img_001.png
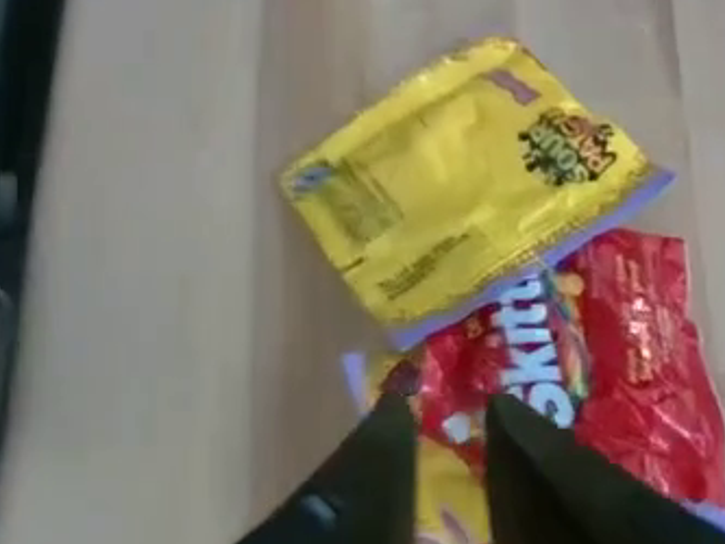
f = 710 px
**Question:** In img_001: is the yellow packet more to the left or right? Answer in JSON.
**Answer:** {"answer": "right"}

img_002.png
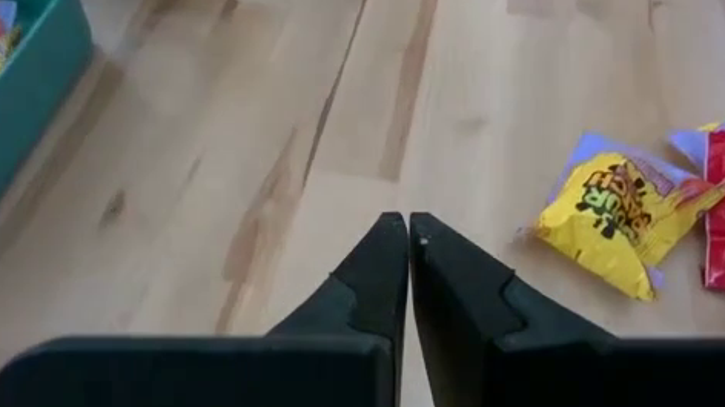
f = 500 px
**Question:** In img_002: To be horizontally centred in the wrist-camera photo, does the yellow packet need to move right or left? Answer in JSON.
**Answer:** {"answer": "left"}

